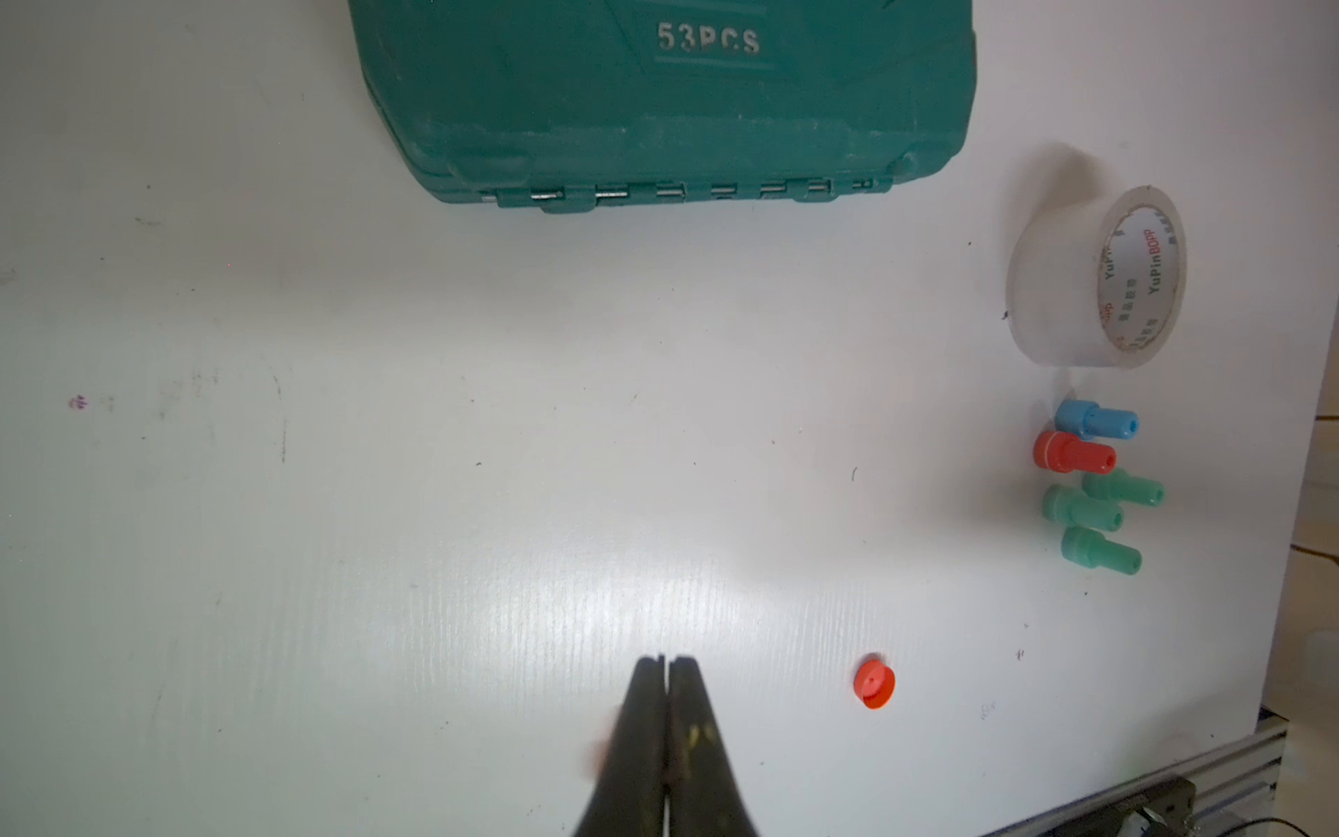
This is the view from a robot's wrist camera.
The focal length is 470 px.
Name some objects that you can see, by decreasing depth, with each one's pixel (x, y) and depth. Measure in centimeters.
green plastic nozzle: [1088, 548], 33.7 cm
green plastic nozzle: [1117, 485], 33.2 cm
green plastic nozzle: [1065, 506], 32.7 cm
blue plastic nozzle: [1087, 420], 31.6 cm
red plastic nozzle: [1059, 452], 31.5 cm
red plastic cap: [874, 681], 29.5 cm
clear tape roll: [1098, 282], 26.1 cm
green plastic tool case: [561, 106], 14.9 cm

